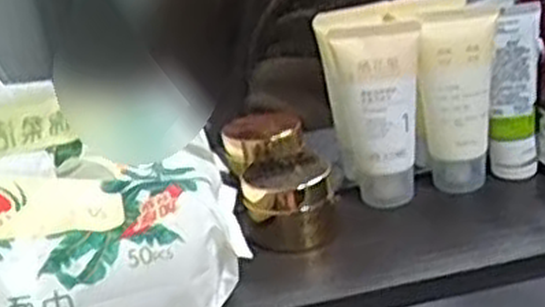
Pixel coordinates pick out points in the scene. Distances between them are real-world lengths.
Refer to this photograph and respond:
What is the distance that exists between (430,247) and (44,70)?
5.861 ft

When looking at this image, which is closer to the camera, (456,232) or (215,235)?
(215,235)

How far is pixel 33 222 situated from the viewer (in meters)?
0.415

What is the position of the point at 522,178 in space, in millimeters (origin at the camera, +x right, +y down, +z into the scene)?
(155, 15, 535)

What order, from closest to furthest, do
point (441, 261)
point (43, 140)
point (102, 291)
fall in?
point (102, 291), point (441, 261), point (43, 140)

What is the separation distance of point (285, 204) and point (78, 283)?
12.9cm

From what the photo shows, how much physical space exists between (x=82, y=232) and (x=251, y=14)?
24.57 inches

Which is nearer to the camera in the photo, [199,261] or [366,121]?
[199,261]

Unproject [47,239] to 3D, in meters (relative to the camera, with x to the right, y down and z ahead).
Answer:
(-0.104, 0.040, 0.412)

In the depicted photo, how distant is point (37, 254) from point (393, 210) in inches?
8.28

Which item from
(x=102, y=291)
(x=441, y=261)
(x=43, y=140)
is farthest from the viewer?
(x=43, y=140)

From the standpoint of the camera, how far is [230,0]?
1027 millimetres

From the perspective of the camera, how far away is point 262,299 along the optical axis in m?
0.435

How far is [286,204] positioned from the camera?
481 millimetres

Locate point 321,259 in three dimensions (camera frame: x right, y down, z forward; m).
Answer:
(0.027, 0.059, 0.480)

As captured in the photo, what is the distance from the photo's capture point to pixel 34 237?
1.350ft

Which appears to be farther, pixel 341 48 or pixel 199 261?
pixel 341 48

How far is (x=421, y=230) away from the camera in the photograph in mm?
495

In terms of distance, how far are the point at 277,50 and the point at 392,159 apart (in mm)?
441

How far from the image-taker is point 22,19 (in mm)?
2144

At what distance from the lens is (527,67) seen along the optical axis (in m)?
0.512

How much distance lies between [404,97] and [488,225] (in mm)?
87

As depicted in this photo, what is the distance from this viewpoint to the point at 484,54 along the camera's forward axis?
0.499m
